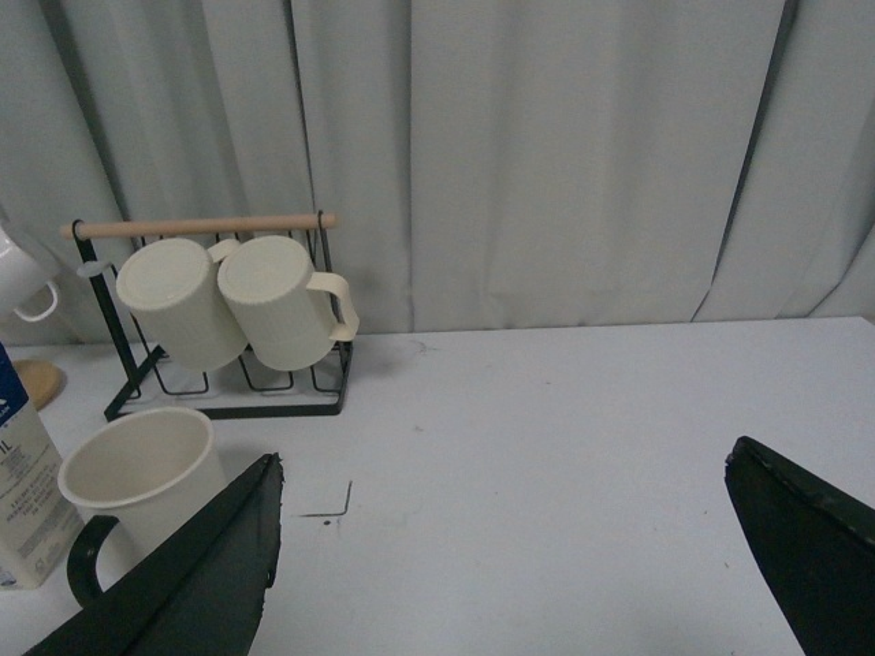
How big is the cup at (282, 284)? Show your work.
Real size ≈ 11.7 cm
Opposite edges: (257, 239), (322, 356)
Size in the image = sqrt((322 - 257)^2 + (356 - 239)^2) = 134 px
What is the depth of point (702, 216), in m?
0.556
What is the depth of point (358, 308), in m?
0.632
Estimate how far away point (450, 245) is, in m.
0.576
